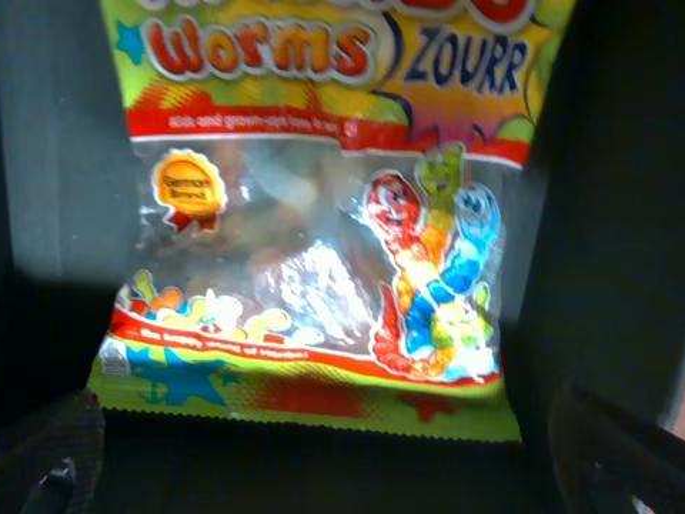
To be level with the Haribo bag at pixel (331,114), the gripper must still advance 68 mm.
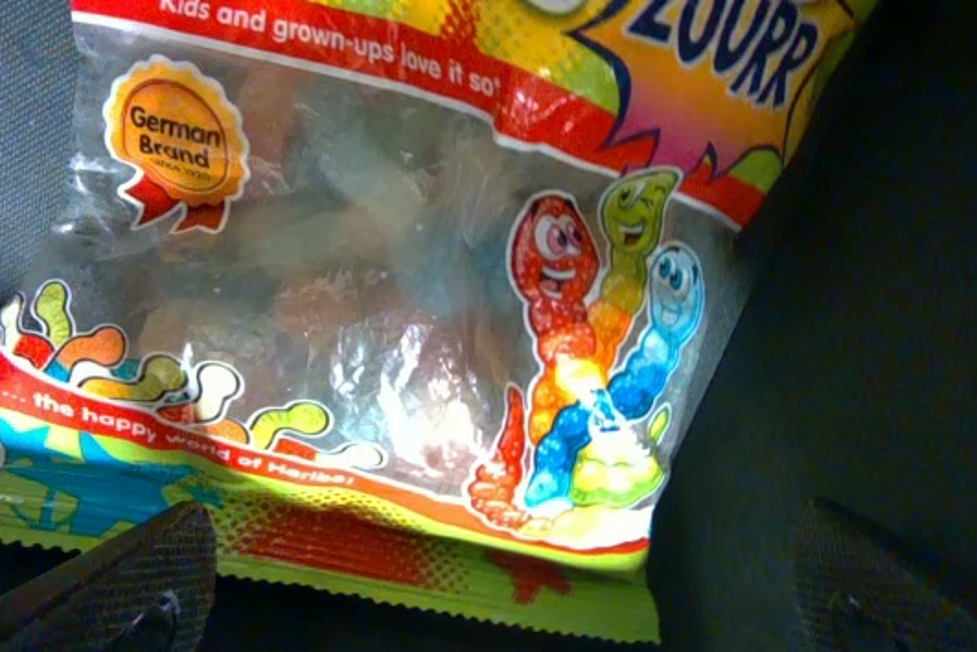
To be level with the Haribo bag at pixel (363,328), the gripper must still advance 37 mm.
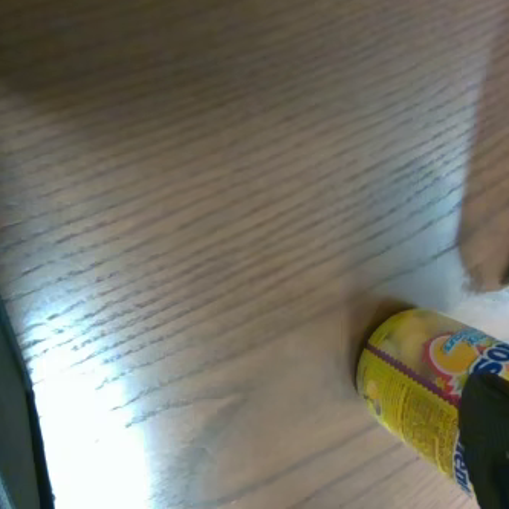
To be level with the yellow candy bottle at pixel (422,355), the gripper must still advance 88 mm.
